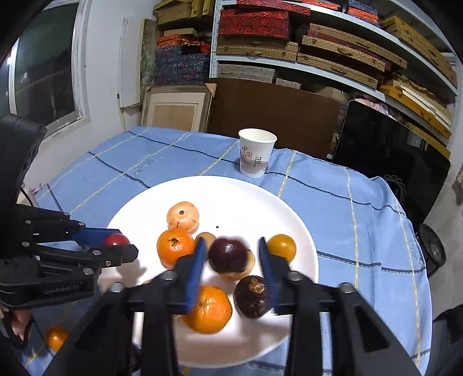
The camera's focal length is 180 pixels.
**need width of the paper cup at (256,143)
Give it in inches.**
2 in

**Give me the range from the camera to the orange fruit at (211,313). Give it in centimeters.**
12 cm

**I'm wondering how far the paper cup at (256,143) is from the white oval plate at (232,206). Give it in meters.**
0.12 m

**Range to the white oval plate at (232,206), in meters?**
0.26 m

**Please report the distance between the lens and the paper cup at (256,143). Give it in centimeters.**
30 cm

